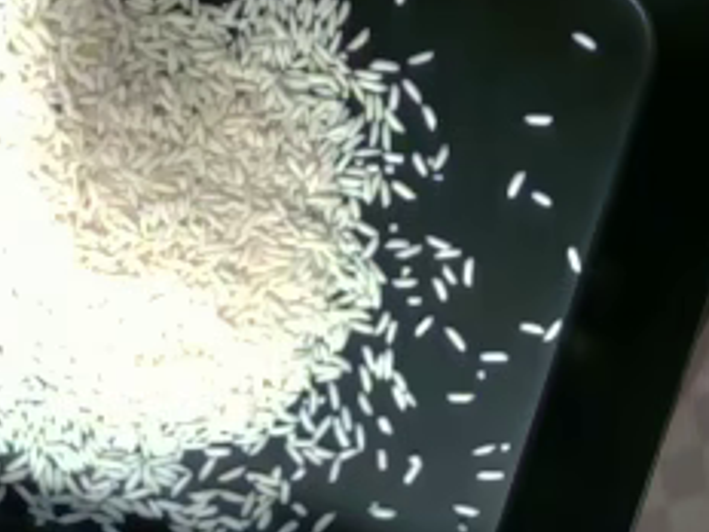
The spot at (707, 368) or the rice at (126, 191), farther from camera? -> the spot at (707, 368)
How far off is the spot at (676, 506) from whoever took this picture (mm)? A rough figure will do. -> approximately 272 mm
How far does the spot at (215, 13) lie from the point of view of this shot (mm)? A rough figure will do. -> approximately 225 mm
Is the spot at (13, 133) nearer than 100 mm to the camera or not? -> nope
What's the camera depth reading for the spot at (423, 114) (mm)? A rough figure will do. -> approximately 240 mm
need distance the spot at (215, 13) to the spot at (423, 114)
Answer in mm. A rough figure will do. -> approximately 55 mm
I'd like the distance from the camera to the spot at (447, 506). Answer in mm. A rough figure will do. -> approximately 256 mm
